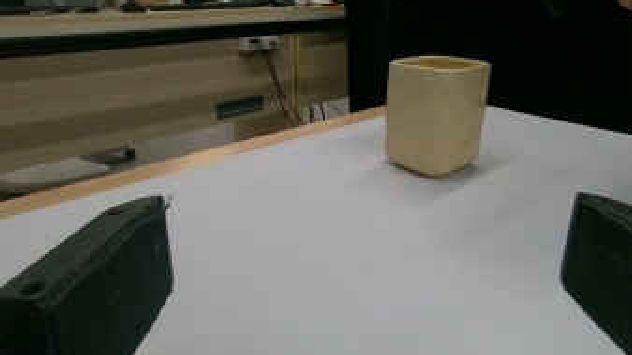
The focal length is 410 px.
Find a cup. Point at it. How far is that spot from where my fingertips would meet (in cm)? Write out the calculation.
Where the fingertips would meet: at (356, 211), depth ≈ 11.4 cm
Cup: at (438, 85), depth ≈ 37.7 cm
Ahead = object depth - fingertip depth = 37.7 - 11.4 = 26.3 cm
Right of the fingertips ≈ 9.8 cm
Down from the fingertips ≈ -10.1 cm
Straight-line distance = √(ahead² + right² + down²) = √(26.3² + 9.8² + (-10.1)²) = 29.8 cm
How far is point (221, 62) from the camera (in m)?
1.51
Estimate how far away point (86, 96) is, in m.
1.27
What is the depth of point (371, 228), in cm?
33.4
